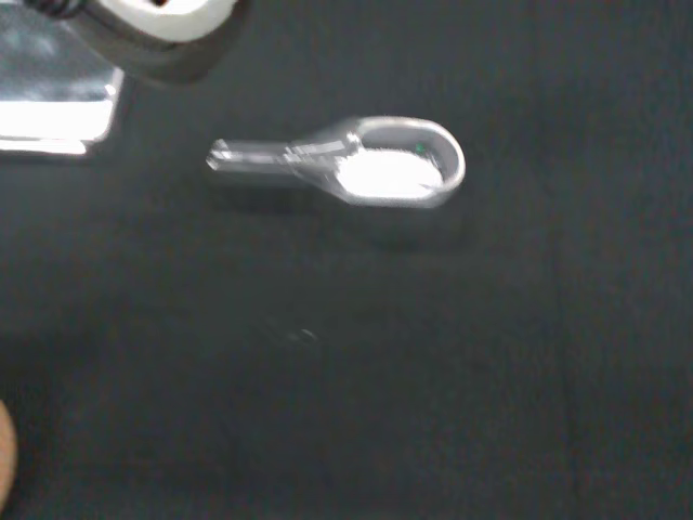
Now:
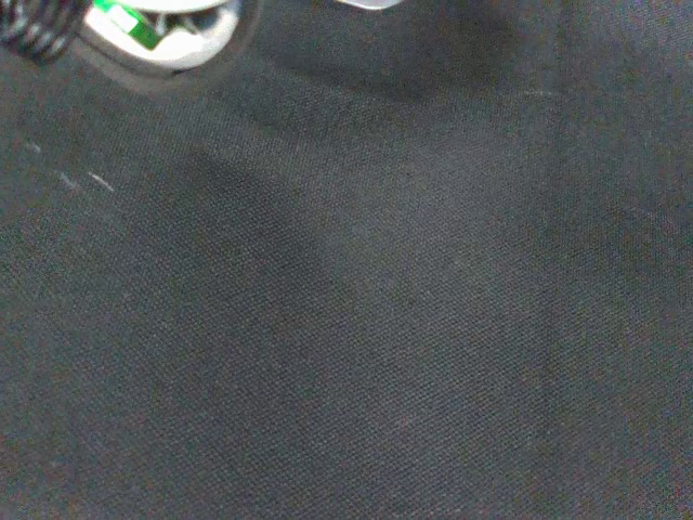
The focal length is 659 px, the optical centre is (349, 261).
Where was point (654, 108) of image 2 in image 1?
[618, 218]
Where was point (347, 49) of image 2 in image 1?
[421, 224]
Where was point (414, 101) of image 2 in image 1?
[466, 246]
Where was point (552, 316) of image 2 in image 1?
[571, 360]
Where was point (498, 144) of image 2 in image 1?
[521, 262]
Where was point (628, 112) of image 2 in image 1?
[601, 224]
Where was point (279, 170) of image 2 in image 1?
[397, 303]
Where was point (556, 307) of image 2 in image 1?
[572, 354]
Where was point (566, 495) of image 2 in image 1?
[595, 462]
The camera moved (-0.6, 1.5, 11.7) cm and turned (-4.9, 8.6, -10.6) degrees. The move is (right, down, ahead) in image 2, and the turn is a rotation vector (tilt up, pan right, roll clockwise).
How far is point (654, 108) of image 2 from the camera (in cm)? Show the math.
Match in image 1: (618, 218)
Lens distortion: small
Without the rotation = (618, 218) rotated by (4.9, -8.6, 10.6) degrees = (518, 204)
Parallax in x = 518 - 654 = -136 px
Pixels from centre = 518 - 349 = 169 px
Depth = (focal length * move right - pixels from centre * move ahead) / parallax = (659 * (-0.6) - 169 * 11.7) / (-136) = (-395.4 - 1977.3) / (-136) = -2372.7 / (-136) = 17.4 cm
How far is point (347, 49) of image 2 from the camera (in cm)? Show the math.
Match in image 1: (421, 224)
Lens distortion: small
Without the rotation = (421, 224) rotated by (4.9, -8.6, 10.6) degrees = (333, 172)
Parallax in y = 172 - 49 = 123 px
Pixels from centre = 172 - 261 = -89 px
Depth = (focal length * move down - pixels from centre * move ahead) / parallax = (659 * 1.5 - (-89) * 11.7) / 123 = (988.5 - (-1041.3)) / 123 = 2029.8 / 123 = 16.5 cm
